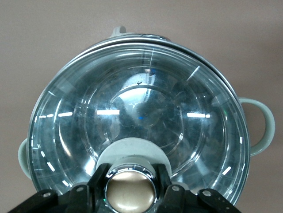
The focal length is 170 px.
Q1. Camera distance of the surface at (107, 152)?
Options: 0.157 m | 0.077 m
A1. 0.157 m

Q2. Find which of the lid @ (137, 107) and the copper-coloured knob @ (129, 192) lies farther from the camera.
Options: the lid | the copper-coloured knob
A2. the lid

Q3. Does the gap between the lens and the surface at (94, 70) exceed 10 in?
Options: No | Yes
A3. No

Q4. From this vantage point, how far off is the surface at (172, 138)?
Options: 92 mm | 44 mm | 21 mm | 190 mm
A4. 190 mm

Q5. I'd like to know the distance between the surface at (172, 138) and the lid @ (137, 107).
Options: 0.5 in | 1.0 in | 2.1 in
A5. 2.1 in

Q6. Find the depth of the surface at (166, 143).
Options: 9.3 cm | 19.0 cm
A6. 19.0 cm

